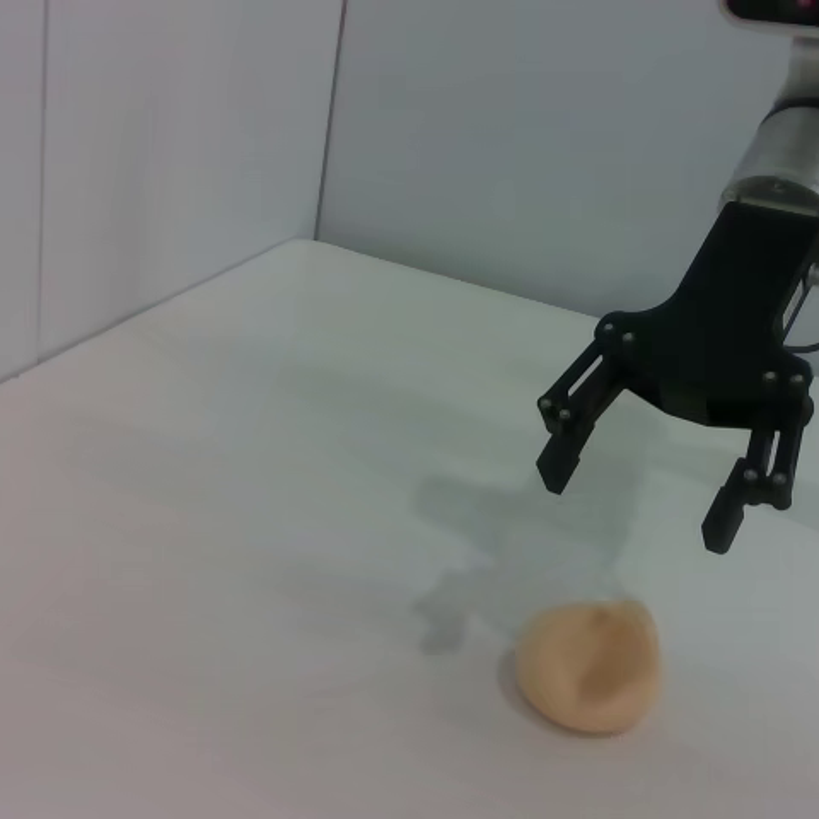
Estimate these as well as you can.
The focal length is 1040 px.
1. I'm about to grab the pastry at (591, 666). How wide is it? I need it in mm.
That'd be about 62 mm.
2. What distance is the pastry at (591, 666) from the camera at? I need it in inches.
Close to 17 in.
